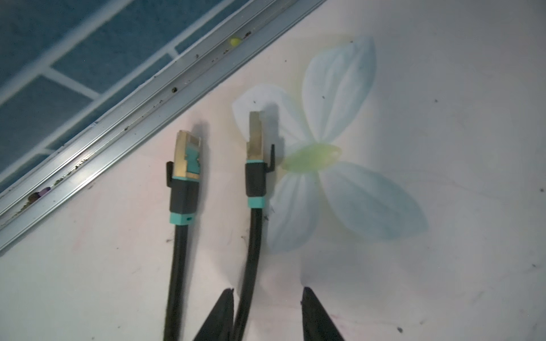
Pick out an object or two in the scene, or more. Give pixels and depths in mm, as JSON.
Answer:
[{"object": "table", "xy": [414, 266], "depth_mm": 108}]

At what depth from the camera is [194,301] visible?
0.108 metres

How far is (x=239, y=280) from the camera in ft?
0.353

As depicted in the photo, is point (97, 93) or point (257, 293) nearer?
point (257, 293)

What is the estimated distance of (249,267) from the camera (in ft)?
0.347

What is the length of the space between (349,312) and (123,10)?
213 mm

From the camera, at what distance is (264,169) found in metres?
0.104

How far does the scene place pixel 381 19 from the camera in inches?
4.27

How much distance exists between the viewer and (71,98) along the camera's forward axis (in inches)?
5.00

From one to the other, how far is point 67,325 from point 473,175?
0.807 ft

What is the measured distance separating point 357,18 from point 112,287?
20.0cm

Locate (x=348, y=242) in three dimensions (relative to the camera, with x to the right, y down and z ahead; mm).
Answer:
(46, 31, 108)

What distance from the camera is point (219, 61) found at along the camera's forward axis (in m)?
0.110

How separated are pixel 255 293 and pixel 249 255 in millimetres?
21

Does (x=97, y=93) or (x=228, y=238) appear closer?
(x=228, y=238)

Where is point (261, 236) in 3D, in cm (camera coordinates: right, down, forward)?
(-0.3, 2.8, 10.8)

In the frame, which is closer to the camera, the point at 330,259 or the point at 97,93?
the point at 330,259

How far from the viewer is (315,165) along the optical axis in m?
0.108
